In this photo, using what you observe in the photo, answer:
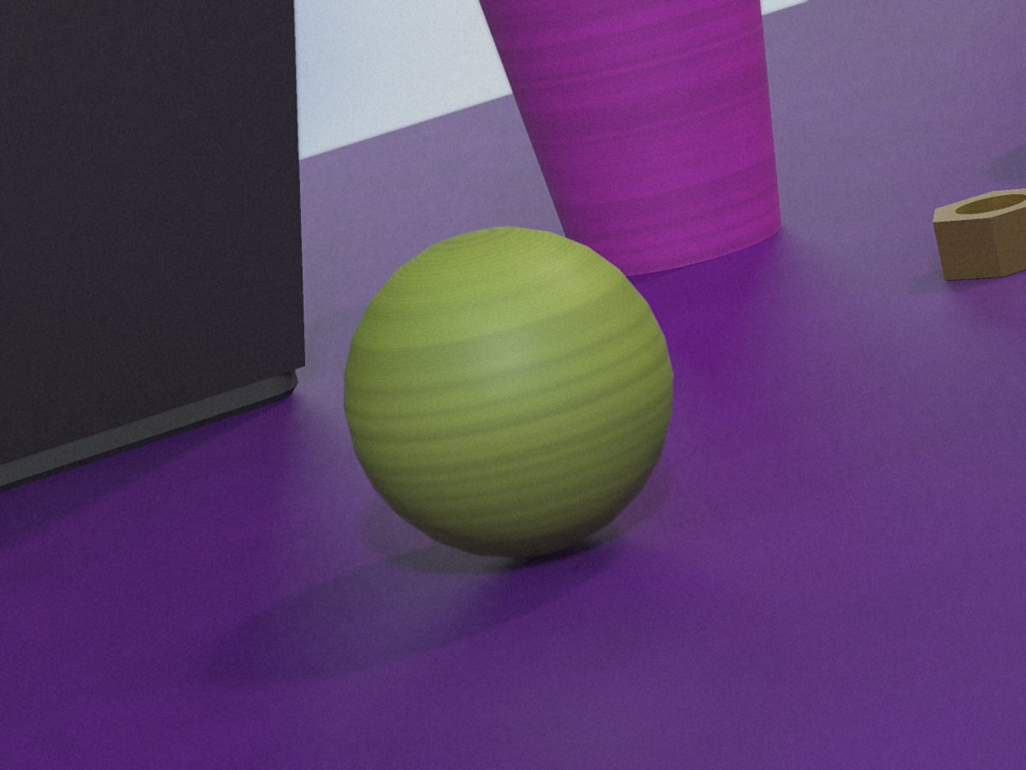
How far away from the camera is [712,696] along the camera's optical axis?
386 mm

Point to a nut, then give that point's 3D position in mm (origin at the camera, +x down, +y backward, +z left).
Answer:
(982,235), at (-32, -597, -102)

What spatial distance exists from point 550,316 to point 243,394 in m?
0.21

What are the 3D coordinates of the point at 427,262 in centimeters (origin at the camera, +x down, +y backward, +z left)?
(-2.1, -46.1, 1.4)

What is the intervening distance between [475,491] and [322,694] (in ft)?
0.14

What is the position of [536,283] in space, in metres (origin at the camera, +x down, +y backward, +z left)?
(-0.017, -0.451, -0.004)

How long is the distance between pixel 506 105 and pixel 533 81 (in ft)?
1.36

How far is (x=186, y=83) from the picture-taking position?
58.0cm

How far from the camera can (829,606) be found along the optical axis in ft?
1.35

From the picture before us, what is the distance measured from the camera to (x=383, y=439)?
45.5 cm

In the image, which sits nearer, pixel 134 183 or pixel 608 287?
pixel 608 287

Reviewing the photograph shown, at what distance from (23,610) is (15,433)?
10.5 centimetres

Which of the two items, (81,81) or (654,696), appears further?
(81,81)

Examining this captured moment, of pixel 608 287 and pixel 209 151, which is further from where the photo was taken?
pixel 209 151

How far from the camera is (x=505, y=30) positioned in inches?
27.21

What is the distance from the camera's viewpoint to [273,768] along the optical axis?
1.315ft

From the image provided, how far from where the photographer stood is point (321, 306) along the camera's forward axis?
2.498 ft

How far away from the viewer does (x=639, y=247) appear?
0.69m
